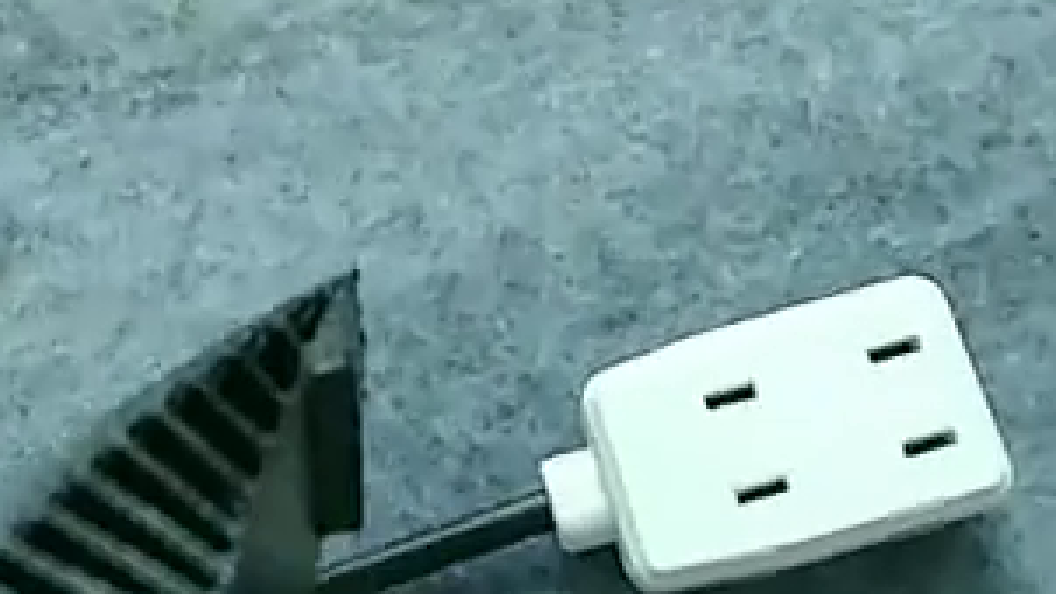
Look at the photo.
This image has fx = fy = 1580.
need width of the socket at (795, 438)
Measure in inches.

1.2 inches

how long is the thing, the socket at (795, 438)
Measure in inches.

2.3 inches

